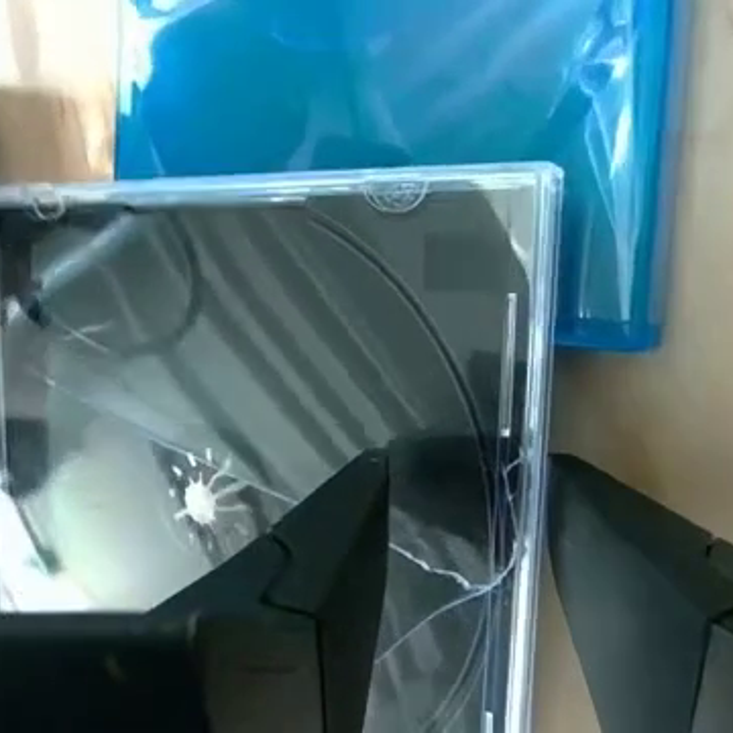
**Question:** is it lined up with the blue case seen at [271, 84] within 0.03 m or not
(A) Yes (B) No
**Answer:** B

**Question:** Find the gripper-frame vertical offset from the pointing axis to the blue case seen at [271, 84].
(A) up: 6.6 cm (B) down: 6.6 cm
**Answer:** A

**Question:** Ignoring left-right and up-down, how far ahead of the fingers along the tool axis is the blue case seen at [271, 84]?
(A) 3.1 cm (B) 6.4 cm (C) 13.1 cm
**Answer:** B

